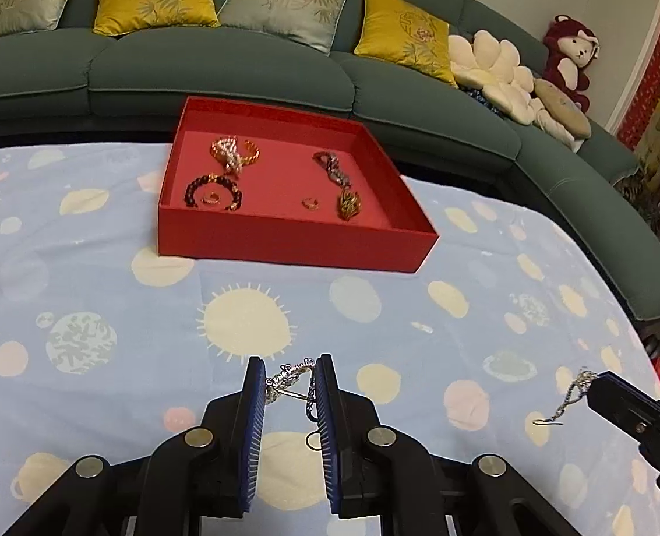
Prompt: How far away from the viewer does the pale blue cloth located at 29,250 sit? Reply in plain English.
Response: Looking through the camera, the pale blue cloth located at 29,250 is about 22.0 centimetres away.

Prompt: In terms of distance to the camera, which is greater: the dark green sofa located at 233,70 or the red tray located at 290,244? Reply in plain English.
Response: Measured from the camera, the farther of the dark green sofa located at 233,70 and the red tray located at 290,244 is the dark green sofa.

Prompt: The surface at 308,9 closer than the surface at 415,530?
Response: No

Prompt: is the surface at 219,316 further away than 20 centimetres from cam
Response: Yes

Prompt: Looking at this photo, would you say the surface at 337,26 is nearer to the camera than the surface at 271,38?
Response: No

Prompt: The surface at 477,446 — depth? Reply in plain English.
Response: The range from the camera to the surface at 477,446 is 23.2 centimetres.

